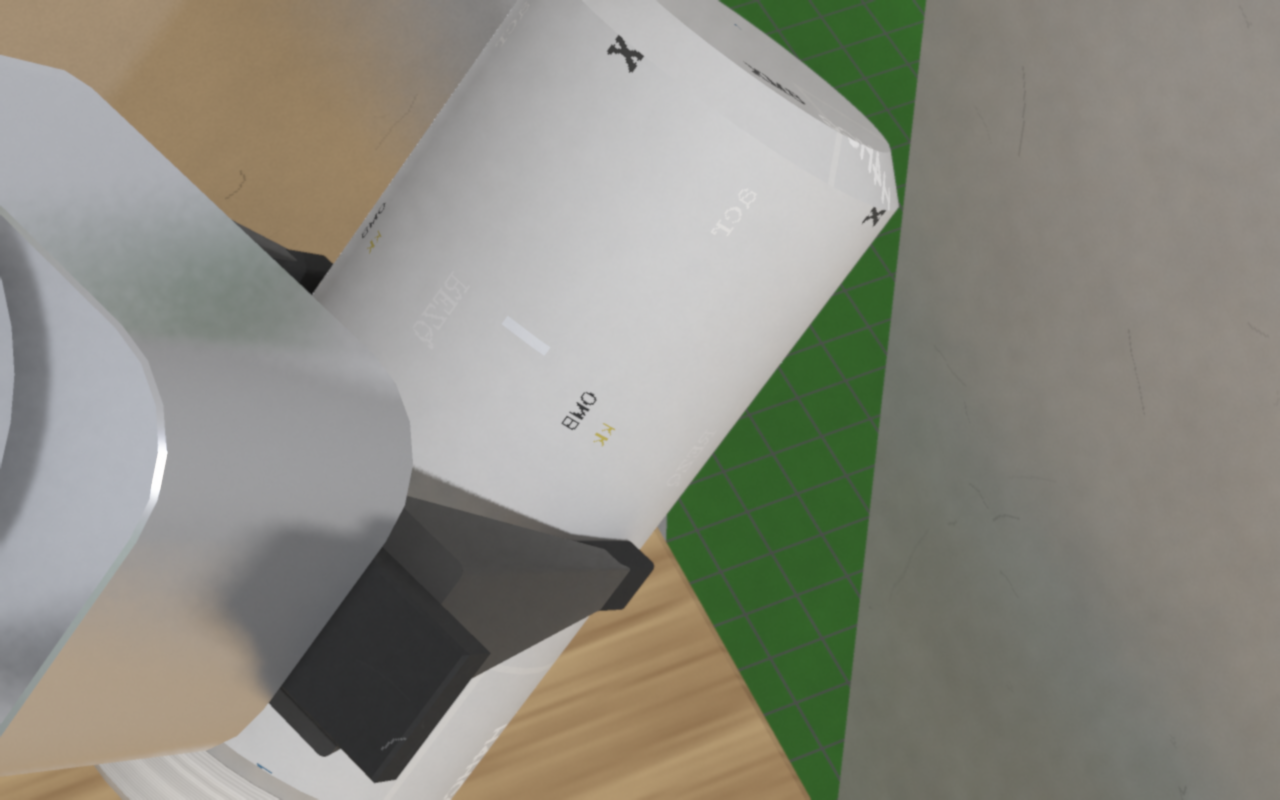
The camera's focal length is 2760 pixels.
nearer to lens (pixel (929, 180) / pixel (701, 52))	Pixel (701, 52)
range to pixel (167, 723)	31.0 centimeters
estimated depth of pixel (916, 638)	88.9 centimeters
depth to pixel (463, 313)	38.8 centimeters
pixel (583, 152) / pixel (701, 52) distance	2.1 centimeters
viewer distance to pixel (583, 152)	38.1 centimeters
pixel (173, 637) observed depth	29.7 centimeters
